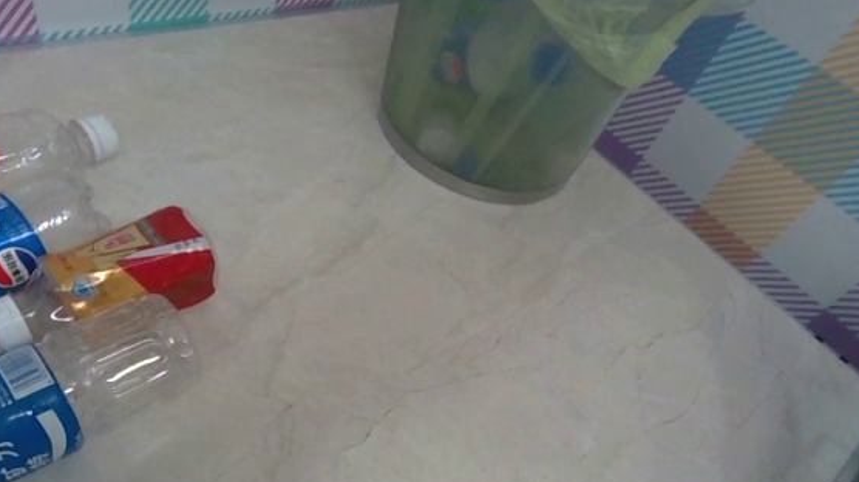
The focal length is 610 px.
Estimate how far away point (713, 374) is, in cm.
51.7
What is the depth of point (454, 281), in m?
0.501
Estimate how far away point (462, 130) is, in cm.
52.6
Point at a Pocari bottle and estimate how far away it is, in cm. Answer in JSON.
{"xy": [10, 414], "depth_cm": 28.5}
